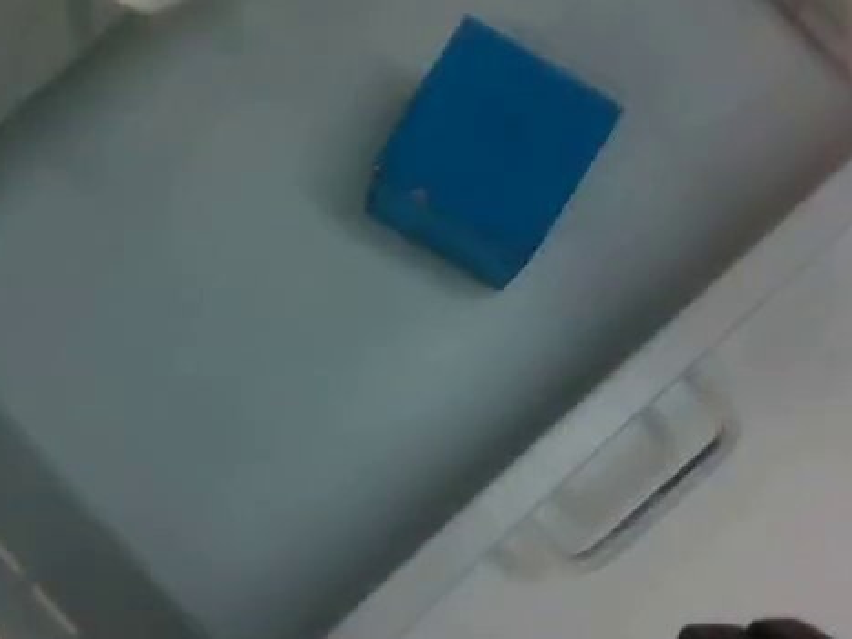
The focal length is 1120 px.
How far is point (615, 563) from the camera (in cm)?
33.5
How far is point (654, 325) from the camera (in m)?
0.347
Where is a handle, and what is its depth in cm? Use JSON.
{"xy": [619, 486], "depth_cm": 33.9}
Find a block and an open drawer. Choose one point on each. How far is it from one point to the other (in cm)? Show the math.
Block: pixel (495, 148), depth ≈ 30.5 cm
Open drawer: pixel (263, 468), depth ≈ 34.1 cm
Gap in the image plane ≈ 11.0 cm
Depth gap = 34.1 − 30.5 = 3.6 cm
Distance = √(gap in the image plane² + depth gap²) = √(11.0² + 3.6²) = 11.6 cm
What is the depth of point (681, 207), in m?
0.356
